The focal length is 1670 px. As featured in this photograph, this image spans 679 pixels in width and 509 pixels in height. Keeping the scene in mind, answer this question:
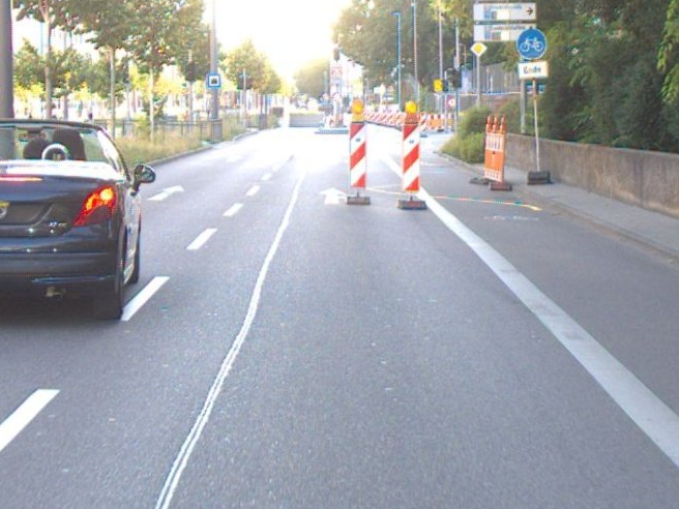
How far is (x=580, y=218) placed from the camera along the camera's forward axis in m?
24.2

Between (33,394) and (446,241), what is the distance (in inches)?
429

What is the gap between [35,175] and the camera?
1122 centimetres

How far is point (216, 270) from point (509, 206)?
12.0 meters

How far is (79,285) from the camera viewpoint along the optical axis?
11.0 m

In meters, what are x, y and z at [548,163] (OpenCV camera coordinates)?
(4.41, -1.82, 35.32)

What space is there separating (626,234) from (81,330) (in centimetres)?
1027

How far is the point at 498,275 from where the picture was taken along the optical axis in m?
15.4

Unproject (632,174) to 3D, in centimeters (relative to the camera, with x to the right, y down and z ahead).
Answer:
(444, -116, 2529)

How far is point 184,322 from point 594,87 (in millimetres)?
25701

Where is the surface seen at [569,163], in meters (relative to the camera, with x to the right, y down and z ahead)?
(4.43, -1.67, 32.08)

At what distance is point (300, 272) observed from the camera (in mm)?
15592

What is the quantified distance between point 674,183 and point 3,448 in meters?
15.8

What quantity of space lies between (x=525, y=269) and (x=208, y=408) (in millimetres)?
7661

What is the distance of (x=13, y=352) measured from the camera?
1033 centimetres

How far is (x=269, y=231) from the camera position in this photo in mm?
20683

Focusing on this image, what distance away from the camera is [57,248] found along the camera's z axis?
11019 millimetres

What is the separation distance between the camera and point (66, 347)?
10631mm
